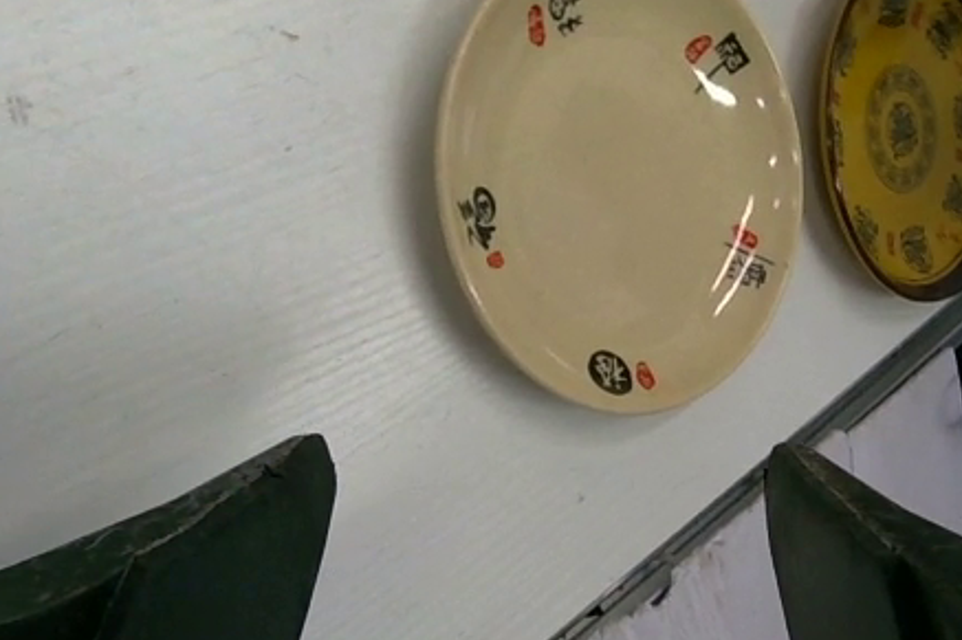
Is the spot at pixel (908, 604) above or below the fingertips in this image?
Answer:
Below
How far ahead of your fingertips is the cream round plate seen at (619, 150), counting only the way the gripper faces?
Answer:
Approx. 6.1 inches
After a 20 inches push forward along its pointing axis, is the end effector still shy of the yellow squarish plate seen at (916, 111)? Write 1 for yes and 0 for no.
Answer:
0
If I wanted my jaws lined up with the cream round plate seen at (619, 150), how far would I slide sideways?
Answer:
Right by 0.7 inches
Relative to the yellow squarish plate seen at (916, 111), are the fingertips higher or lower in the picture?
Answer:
Lower
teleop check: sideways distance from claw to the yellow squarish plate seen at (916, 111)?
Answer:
Right by 6.2 inches
